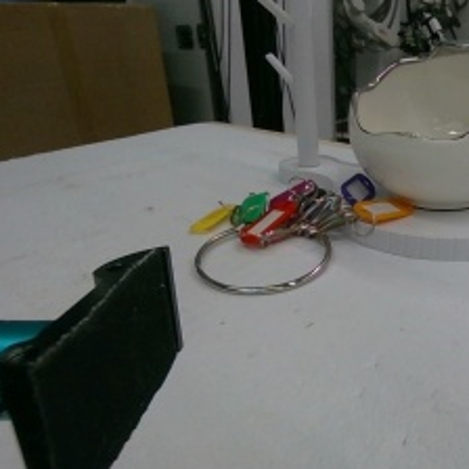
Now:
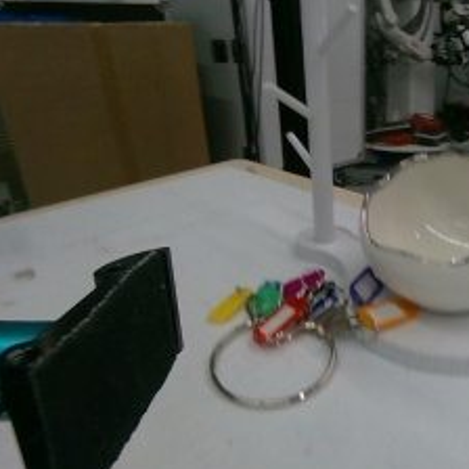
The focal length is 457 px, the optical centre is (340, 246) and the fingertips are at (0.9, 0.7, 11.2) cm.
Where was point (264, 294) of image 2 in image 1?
[250, 202]
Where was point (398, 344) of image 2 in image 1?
[398, 233]
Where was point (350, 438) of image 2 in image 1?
[354, 313]
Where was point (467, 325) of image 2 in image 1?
[467, 216]
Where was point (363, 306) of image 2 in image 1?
[357, 203]
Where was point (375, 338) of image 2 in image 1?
[372, 229]
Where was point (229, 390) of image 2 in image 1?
[218, 281]
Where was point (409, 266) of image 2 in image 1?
[406, 145]
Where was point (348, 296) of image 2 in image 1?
[340, 195]
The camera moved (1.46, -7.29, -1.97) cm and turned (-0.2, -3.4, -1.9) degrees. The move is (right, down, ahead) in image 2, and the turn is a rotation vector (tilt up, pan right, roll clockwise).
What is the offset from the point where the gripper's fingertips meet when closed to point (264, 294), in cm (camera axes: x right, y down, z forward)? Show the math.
In image 1: (250, 202)
Lens distortion: small
With the camera's turn undone = (250, 202) rotated by (0.2, 3.4, 1.9) degrees = (279, 198)
Shift in y = 198 - 294 = -96 px
Pixels from centre = 198 - 246 = -48 px
Depth = (focal length * move down - pixels from centre * move ahead) / shift = (457 * (-7.29) - (-48) * (-1.97)) / (-96) = (-3331.53 - 94.56) / (-96) = -3426.09 / (-96) = 35.7 cm
Right of the camera = (x - centre x) * depth / focal length = (264 - 340) * 35.7 / 457 = -5.9 cm
Down from the camera = (y - centre y) * depth / focal length = (294 - 246) * 35.7 / 457 = 3.7 cm
Offset = (right, down, depth) - fingertips = (-5.9, 3.7, 35.7) - (0.9, 0.7, 11.2) = (-6.8, 3.0, 24.5) cm
Between the fingers? no
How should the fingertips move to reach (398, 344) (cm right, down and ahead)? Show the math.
In image 1: (398, 233)
Lens distortion: small
With the camera's turn undone = (398, 233) rotated by (0.2, 3.4, 1.9) degrees = (426, 234)
Shift in y = 234 - 344 = -110 px
Pixels from centre = 234 - 246 = -12 px
Depth = (focal length * move down - pixels from centre * move ahead) / shift = (457 * (-7.29) - (-12) * (-1.97)) / (-110) = (-3331.53 - 23.64) / (-110) = -3355.17 / (-110) = 30.5 cm
Right of the camera = (x - centre x) * depth / focal length = (398 - 340) * 30.5 / 457 = 3.9 cm
Down from the camera = (y - centre y) * depth / focal length = (344 - 246) * 30.5 / 457 = 6.5 cm
Offset = (right, down, depth) - fingertips = (3.9, 6.5, 30.5) - (0.9, 0.7, 11.2) = (3.0, 5.8, 19.3) cm
Between the fingers? no
